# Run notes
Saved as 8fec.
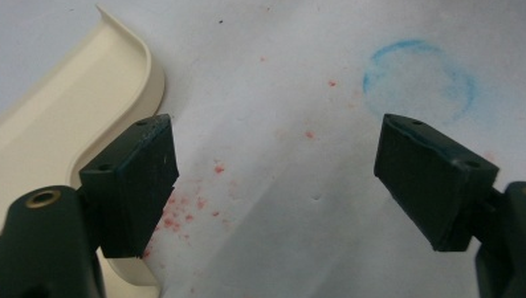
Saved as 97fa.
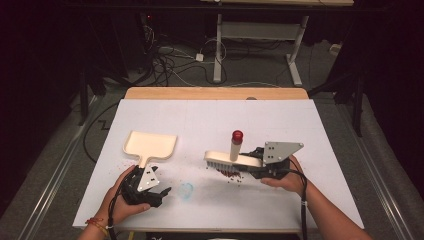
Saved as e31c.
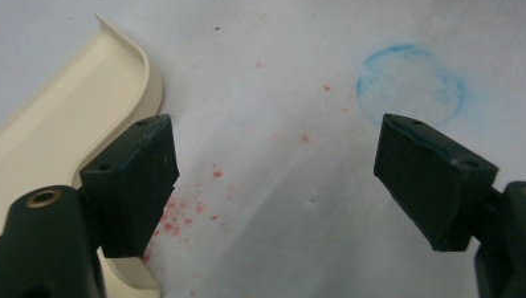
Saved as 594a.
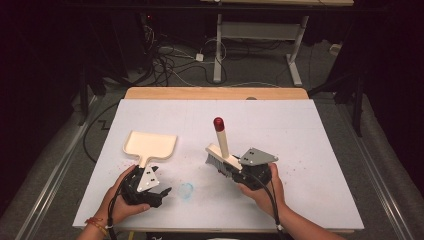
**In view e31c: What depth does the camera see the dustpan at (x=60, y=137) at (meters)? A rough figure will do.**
about 0.18 metres

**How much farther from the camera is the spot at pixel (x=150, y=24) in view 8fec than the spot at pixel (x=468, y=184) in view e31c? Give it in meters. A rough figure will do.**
0.13 metres

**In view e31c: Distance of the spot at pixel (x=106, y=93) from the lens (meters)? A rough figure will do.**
about 0.18 metres

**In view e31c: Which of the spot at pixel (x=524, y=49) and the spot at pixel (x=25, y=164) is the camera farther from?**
the spot at pixel (x=25, y=164)

